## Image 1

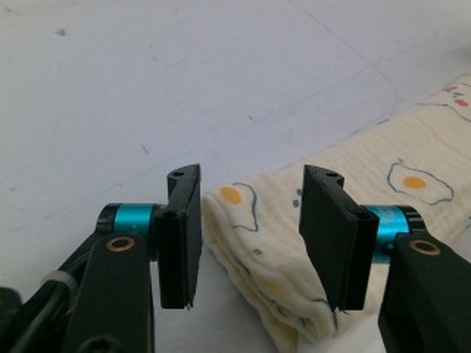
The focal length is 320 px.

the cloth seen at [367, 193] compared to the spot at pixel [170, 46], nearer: cloth seen at [367, 193]
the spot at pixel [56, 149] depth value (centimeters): 14.6
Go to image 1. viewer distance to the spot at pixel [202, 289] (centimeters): 12.8
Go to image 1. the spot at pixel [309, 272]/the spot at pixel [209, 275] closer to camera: spot at pixel [309, 272]
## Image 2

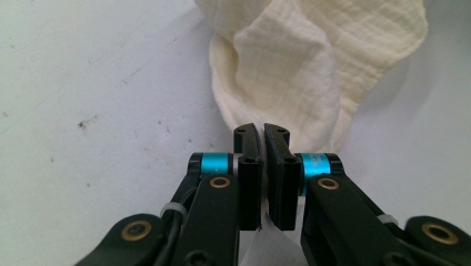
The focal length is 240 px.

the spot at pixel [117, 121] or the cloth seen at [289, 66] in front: cloth seen at [289, 66]
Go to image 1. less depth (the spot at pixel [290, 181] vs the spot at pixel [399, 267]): spot at pixel [399, 267]
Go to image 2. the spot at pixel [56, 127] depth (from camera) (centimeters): 15.9
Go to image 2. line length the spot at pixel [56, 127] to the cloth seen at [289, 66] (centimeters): 15.5
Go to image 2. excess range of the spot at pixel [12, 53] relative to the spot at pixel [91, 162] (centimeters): 4.7
